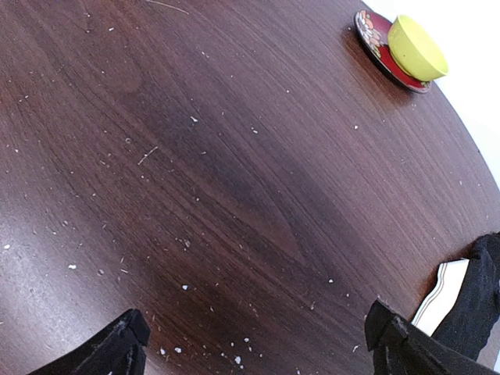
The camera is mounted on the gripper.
> Which way must the camera pan, left or right, for the black fabric at column 464, row 330 to leave the frame without ever passing the middle?
Left
> Suppose you stand behind the camera facing the same way. Which shoulder, left or right, is the black fabric at column 464, row 330 closer to?
Right
